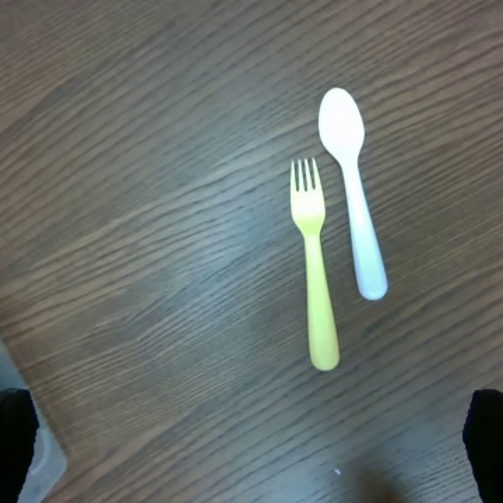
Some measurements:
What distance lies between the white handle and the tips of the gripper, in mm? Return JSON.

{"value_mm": 266}

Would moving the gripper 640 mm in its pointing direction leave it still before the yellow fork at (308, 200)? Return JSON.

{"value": false}

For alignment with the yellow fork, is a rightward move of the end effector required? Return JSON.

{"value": true}

